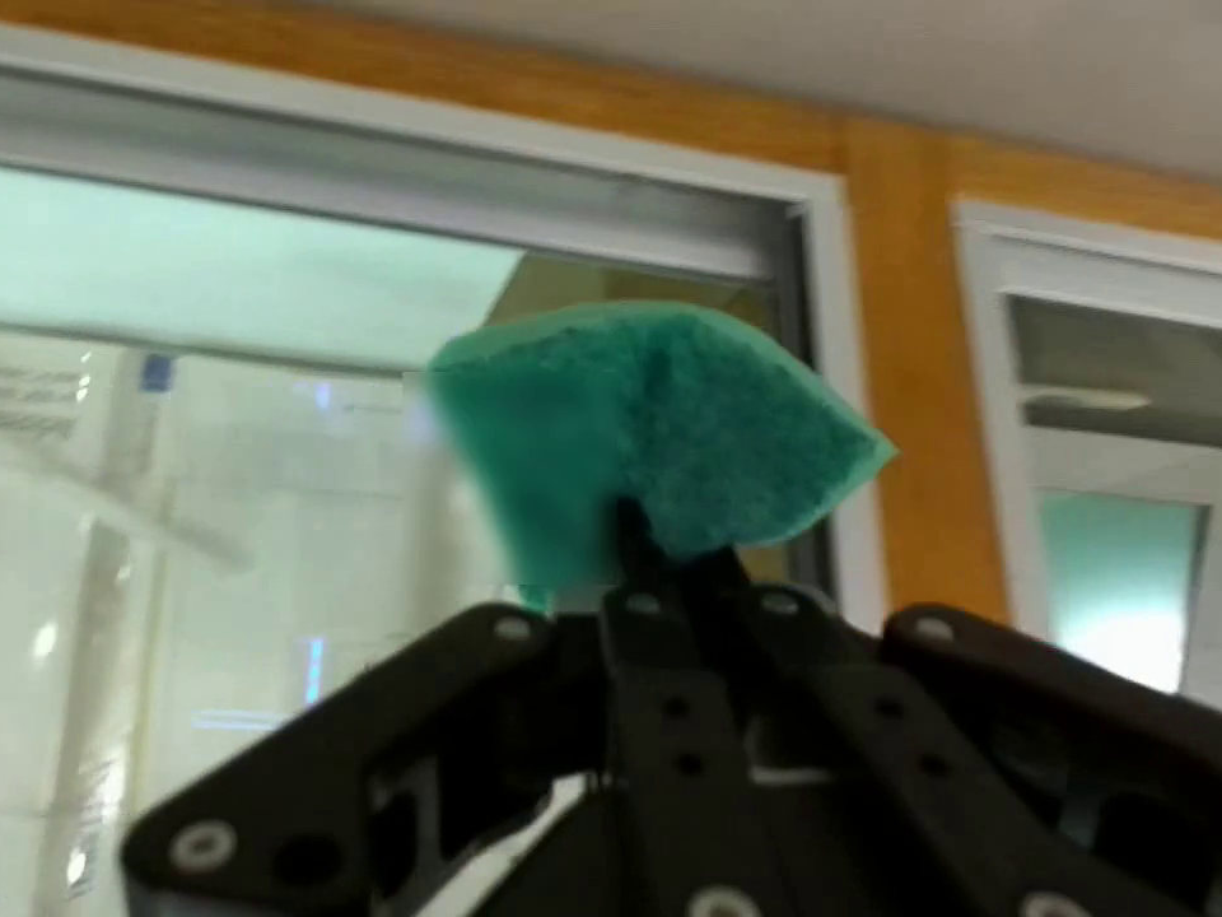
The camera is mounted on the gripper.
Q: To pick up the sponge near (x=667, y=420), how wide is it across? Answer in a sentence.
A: The physical width of the sponge near (x=667, y=420) comes out to 4.3 cm.
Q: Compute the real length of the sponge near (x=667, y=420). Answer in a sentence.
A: The longest measurement of the sponge near (x=667, y=420) is around 6.0 cm.
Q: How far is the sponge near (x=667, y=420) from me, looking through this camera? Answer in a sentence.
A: The distance between the lens and the sponge near (x=667, y=420) is 15.3 cm.
